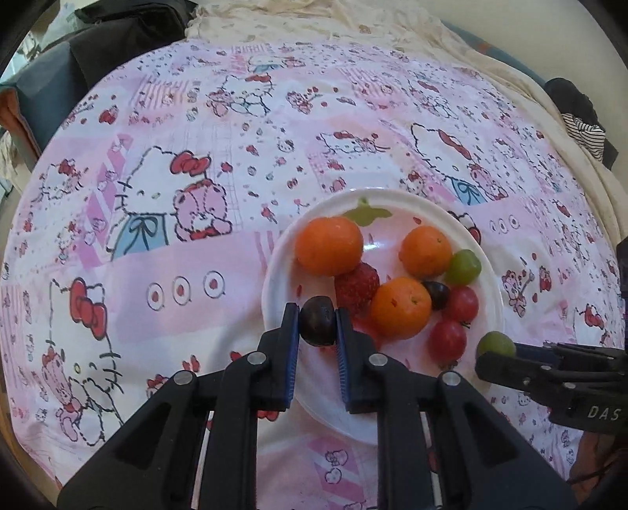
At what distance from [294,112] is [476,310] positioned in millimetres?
289

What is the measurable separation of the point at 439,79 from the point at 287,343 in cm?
66.7

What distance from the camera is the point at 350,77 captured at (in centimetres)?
32.8

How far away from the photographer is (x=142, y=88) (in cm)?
21.7

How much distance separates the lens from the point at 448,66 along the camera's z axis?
1.833 ft

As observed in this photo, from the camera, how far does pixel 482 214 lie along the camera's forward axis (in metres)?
0.217

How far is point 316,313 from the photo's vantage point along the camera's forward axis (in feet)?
0.368

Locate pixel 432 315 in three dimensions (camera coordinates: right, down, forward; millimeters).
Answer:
(93, 51, 173)

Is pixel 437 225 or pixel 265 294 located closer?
pixel 265 294

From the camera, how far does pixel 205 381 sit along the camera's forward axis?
2.73 inches

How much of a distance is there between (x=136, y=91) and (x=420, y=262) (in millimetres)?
406

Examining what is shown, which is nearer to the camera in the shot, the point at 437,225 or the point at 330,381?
the point at 330,381

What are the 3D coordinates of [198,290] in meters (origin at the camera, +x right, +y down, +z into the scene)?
(-0.076, 0.025, 0.142)

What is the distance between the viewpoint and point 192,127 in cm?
21.9

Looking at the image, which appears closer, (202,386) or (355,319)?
(202,386)

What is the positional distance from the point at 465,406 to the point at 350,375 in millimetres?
41

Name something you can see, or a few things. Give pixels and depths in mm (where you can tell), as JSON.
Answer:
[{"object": "white plate", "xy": [492, 283], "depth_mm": 175}, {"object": "green grape", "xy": [463, 268], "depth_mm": 172}, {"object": "cream lace cloth", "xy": [314, 19]}, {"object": "pink printed cloth", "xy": [176, 274], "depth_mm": 141}, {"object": "dark grape", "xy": [436, 294]}]

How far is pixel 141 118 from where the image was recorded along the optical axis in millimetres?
203
